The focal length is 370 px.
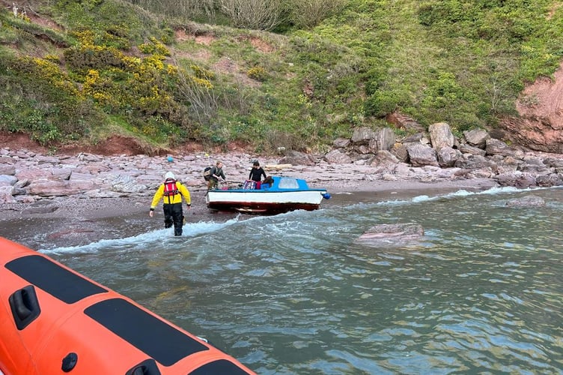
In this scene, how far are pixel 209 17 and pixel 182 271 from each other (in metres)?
37.7

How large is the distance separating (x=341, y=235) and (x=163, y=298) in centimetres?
525

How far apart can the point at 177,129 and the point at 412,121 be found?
16.1 metres

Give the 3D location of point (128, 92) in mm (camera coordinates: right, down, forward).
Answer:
(-9296, -5750, 22719)

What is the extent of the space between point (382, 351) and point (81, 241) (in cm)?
732

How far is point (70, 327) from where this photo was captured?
2943 millimetres

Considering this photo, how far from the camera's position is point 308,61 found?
33.0m

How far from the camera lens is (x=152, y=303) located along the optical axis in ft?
19.0

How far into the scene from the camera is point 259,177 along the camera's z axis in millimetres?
12977

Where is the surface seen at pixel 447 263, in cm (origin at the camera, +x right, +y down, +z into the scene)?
(342, 157, 772)

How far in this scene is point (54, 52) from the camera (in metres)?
23.2

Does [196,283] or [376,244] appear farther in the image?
[376,244]

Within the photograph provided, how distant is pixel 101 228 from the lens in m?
9.77

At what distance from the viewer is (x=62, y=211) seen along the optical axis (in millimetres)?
10836

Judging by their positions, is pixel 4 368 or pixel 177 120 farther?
pixel 177 120

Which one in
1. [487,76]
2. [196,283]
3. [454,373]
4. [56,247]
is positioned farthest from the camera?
[487,76]

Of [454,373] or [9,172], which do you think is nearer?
[454,373]

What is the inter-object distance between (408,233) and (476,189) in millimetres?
10900

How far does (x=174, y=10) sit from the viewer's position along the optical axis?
1404 inches

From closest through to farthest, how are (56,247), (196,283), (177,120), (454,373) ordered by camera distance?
(454,373)
(196,283)
(56,247)
(177,120)

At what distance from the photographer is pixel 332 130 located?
26.5 m

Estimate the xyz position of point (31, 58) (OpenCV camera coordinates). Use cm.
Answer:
(-1360, -699, 2038)

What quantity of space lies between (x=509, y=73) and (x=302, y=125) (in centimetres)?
1686
